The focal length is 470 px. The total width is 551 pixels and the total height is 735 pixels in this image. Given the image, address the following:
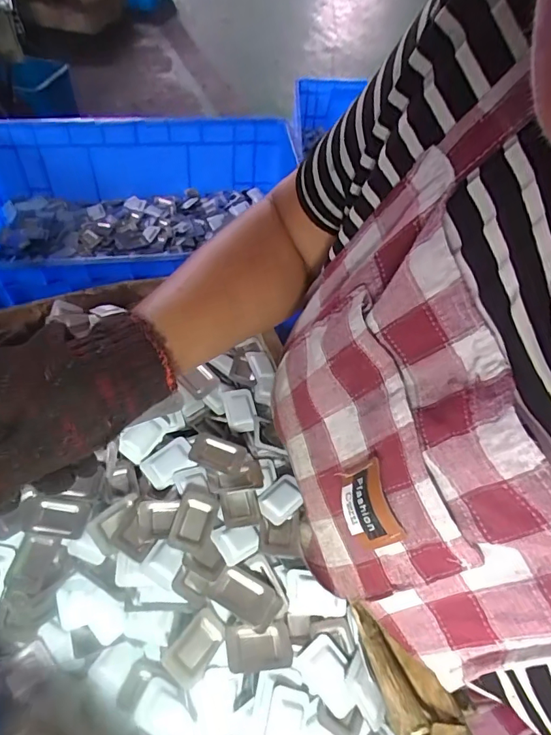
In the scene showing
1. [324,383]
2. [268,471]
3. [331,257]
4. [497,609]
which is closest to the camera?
[497,609]

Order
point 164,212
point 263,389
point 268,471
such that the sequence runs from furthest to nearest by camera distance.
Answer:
point 164,212
point 263,389
point 268,471

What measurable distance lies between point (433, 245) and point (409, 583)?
163mm

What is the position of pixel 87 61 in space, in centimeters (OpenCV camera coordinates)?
(-87.9, -141.0, 223.6)

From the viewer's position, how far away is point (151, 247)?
755 millimetres

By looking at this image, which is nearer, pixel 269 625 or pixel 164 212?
pixel 269 625

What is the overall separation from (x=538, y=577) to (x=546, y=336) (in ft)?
0.328

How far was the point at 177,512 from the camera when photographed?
0.305 metres

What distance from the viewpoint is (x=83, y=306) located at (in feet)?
1.435

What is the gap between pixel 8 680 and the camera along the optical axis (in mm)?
255

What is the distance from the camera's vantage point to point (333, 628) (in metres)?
0.288

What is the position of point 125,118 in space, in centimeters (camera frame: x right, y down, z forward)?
(-24.1, -39.4, 76.5)

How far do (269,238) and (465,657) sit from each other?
0.297m

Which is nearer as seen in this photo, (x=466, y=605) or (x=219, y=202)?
(x=466, y=605)

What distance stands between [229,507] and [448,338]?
0.184 metres

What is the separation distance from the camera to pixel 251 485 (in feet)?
1.100

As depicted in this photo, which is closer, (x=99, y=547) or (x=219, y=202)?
(x=99, y=547)

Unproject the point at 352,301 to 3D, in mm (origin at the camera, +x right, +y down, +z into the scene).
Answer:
(41, -35, 263)

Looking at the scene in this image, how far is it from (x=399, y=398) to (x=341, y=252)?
11.0 centimetres

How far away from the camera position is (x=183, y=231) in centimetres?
77.8

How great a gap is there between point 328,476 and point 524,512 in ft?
0.355

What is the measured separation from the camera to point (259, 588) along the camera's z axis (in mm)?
287

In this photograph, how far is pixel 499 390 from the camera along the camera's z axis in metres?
0.204
